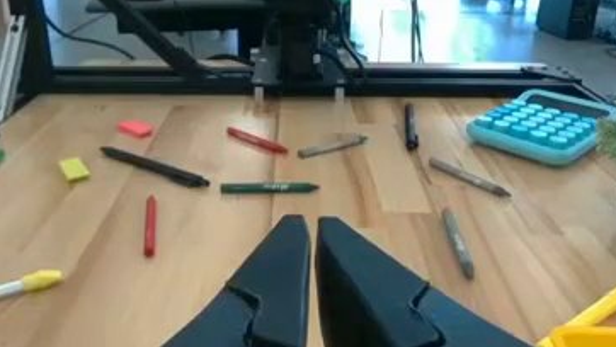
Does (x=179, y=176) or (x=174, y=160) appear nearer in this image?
(x=179, y=176)

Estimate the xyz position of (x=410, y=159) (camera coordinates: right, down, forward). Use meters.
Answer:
(0.103, -0.015, 0.572)

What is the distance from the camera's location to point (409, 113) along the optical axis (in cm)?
67.8

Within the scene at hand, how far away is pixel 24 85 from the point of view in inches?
28.21

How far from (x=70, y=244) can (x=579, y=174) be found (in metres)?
0.46

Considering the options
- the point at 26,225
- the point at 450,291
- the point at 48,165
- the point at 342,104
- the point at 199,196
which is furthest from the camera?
the point at 342,104

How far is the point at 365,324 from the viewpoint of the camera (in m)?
0.07

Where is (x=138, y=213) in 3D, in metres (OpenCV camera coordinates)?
(-0.142, 0.033, 0.455)

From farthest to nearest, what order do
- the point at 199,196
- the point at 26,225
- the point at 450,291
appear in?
the point at 199,196, the point at 26,225, the point at 450,291

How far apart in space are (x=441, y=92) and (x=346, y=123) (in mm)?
175

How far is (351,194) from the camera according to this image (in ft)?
1.64

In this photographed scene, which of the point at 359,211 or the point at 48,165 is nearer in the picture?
the point at 359,211

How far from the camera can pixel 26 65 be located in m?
0.71

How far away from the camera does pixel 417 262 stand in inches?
16.08

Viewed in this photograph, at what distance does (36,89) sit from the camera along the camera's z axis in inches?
28.64

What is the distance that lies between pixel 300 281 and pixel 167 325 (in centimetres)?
28.4

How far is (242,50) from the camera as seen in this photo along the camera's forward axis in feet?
3.70

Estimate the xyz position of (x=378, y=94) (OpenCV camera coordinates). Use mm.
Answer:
(94, -108, 754)

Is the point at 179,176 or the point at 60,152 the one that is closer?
the point at 179,176

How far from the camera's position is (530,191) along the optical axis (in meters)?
0.51

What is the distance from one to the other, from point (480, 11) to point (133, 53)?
527.4cm

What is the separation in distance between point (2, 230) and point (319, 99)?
16.82 inches

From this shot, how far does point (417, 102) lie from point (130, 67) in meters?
0.41
